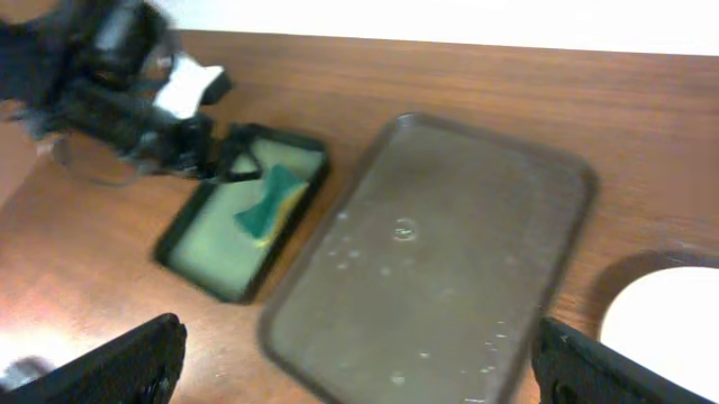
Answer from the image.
Question: Report the depth value at the white plates at (669, 314). (in m) No need to be exact.
Answer: 0.36 m

Question: please estimate depth for the tray at (451, 279)
(in m) No need to be exact.
Answer: 0.44 m

Question: I'd like to know which is nearer the camera: the spot at (601, 250) or the spot at (101, 171).
Answer: the spot at (601, 250)

Question: Which is farther away in this picture, the spot at (261, 124) or the spot at (635, 119)?
Answer: the spot at (261, 124)

Question: Is the spot at (287, 386) more than 0.8 m from where the picture was taken? (yes/no)
Answer: no

Question: From where this photo was taken, how far away is the spot at (458, 222) (m)? No need to be exact.
Answer: 0.48 m

